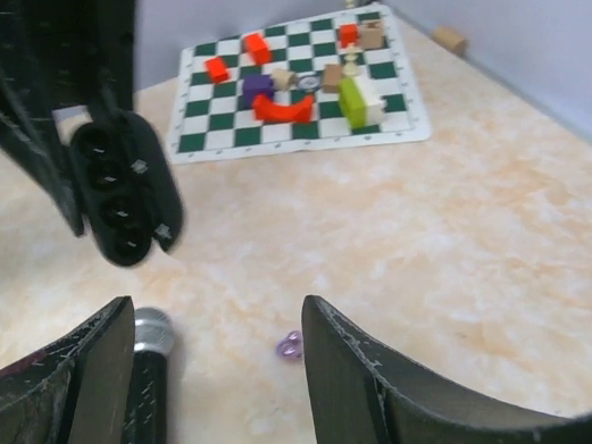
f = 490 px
### Let me know the depth of the spot at pixel column 8, row 328. Measure in cm.
Around 47.4 centimeters

### What depth does the camera see the microphone at column 151, row 338 at (cm)?
Around 41.0 centimeters

### depth check: the spot at pixel column 349, row 404 beyond the spot at pixel column 107, row 43?
No

### The spot at pixel column 221, row 382 and the spot at pixel column 428, row 45: which one is nearer to the camera?
The spot at pixel column 221, row 382

### Roughly how far is the spot at pixel column 269, row 380 from the microphone at column 151, row 338 in the actual scene (cm)?
Around 11.0 centimeters

### How far is the spot at pixel column 269, row 380 from where the picture was taken (cm)?
Around 42.7 centimeters

